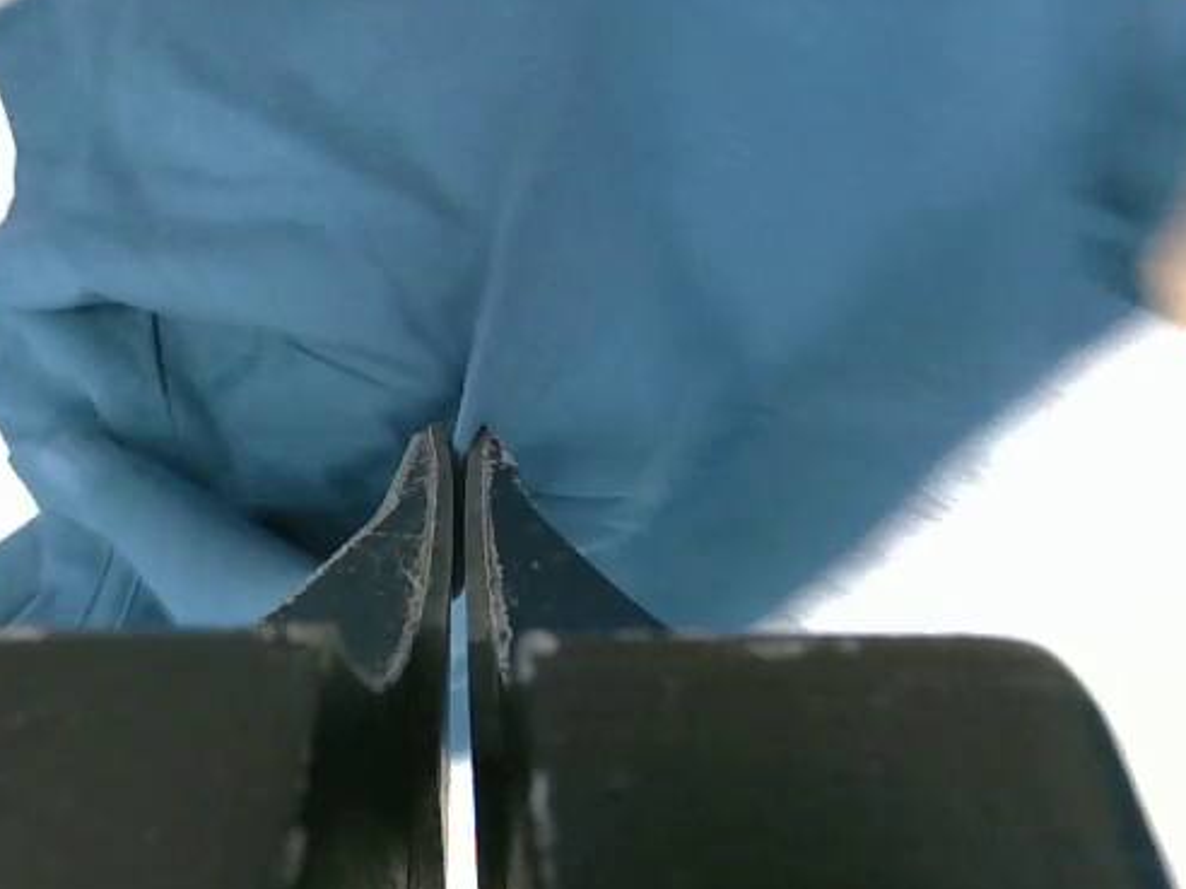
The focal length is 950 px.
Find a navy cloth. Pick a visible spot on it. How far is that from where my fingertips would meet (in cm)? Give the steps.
Where the fingertips would meet: at (463, 459), depth ≈ 14.9 cm
Navy cloth: at (676, 119), depth ≈ 22.4 cm
Ahead = object depth - fingertip depth = 22.4 - 14.9 = 7.5 cm
Right of the fingertips ≈ 5.0 cm
Down from the fingertips ≈ -7.0 cm
Straight-line distance = sqrt(ahead^2 + right^2 + down^2) = sqrt(7.5^2 + 5.0^2 + (-7.0)^2) = 11.4 cm
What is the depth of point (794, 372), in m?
0.231
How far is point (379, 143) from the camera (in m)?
0.222
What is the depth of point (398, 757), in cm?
5.0
